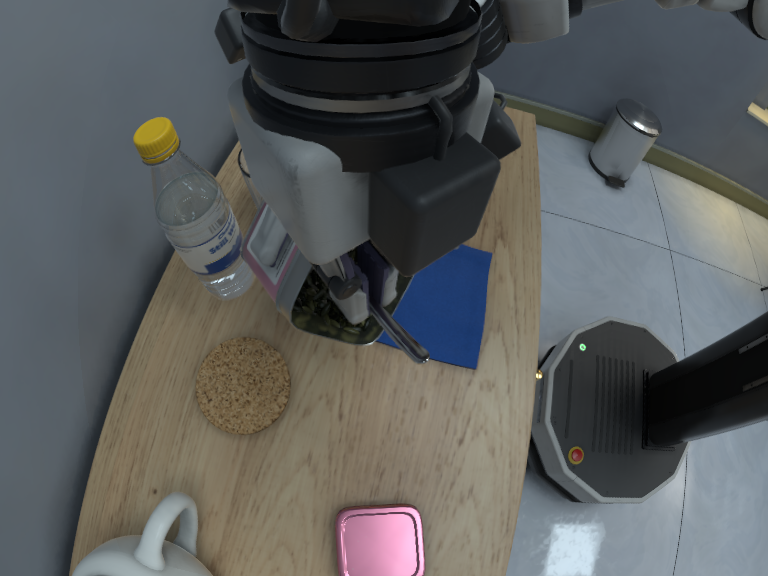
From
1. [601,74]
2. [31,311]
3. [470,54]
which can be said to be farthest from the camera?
[601,74]

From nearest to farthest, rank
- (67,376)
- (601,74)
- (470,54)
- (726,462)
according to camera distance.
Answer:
(470,54), (67,376), (726,462), (601,74)

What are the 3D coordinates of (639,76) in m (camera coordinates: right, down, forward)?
(1.205, -0.997, 1.374)

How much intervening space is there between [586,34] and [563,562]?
2.042 metres

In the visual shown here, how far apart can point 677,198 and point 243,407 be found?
226.1cm

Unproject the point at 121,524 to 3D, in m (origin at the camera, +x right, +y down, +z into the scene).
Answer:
(-0.268, 0.242, 0.283)

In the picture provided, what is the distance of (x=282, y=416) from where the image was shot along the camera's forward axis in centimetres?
35.2

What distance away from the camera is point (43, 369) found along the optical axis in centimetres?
25.5

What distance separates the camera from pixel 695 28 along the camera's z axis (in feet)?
3.415

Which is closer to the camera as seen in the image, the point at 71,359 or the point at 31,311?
the point at 31,311

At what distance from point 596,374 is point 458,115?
3.545 ft

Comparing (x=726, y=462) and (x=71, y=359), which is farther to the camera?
(x=726, y=462)

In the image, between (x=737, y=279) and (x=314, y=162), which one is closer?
(x=314, y=162)

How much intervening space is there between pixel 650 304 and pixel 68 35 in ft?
5.953

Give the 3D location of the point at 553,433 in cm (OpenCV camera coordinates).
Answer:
(43.5, 37.3, 88.9)

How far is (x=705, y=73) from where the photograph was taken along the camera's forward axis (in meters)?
1.196

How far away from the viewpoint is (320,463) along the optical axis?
0.334m

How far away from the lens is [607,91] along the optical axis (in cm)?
151.3

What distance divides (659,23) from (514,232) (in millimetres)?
1618

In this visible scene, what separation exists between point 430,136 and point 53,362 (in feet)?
1.250

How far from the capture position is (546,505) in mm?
1019

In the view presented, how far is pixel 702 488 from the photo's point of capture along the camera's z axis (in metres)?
1.008

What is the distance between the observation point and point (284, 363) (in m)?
0.370
